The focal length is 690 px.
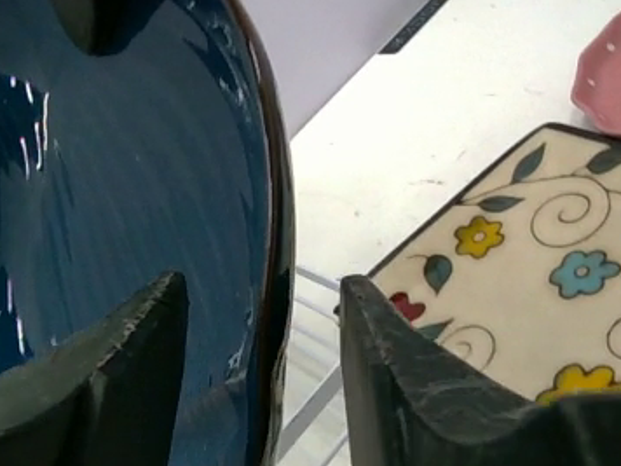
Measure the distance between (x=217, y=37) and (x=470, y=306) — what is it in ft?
1.037

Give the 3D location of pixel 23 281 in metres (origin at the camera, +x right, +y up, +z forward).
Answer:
(-0.092, -0.016, 0.216)

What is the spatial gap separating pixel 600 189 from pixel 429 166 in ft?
0.527

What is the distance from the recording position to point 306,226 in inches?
23.83

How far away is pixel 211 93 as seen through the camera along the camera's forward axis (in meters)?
0.159

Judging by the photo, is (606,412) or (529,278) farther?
(529,278)

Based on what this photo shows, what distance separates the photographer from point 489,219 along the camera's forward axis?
1.532 feet

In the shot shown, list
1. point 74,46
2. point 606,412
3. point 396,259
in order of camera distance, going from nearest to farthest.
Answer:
point 606,412
point 74,46
point 396,259

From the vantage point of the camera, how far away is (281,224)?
13.3 cm

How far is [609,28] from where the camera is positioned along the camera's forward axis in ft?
1.711

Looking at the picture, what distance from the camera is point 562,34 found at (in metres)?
0.596

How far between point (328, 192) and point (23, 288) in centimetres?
42.5

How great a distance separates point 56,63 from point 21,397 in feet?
0.468

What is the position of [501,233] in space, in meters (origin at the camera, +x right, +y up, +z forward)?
(0.125, 0.000, 0.453)

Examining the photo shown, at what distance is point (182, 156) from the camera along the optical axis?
0.170m

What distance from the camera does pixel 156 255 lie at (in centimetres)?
18.4

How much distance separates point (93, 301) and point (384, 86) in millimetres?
555

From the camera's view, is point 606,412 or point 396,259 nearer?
point 606,412

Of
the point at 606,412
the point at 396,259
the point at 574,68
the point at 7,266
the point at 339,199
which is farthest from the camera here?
the point at 339,199

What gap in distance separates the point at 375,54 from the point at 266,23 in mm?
139

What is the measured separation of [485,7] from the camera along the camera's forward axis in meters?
0.710

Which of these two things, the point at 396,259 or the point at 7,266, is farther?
the point at 396,259

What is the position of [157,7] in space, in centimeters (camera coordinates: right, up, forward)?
(-3.6, 5.4, 16.0)
